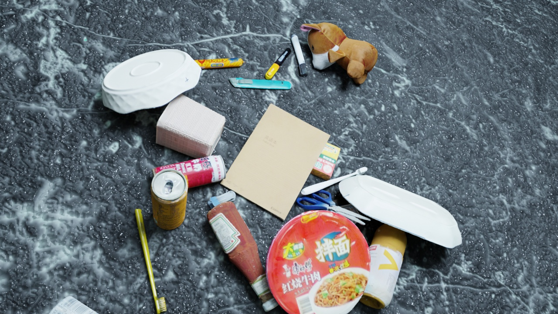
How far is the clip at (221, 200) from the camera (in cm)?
78.7
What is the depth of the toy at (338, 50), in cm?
100.0
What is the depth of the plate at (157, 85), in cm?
80.9
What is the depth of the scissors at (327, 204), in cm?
77.9
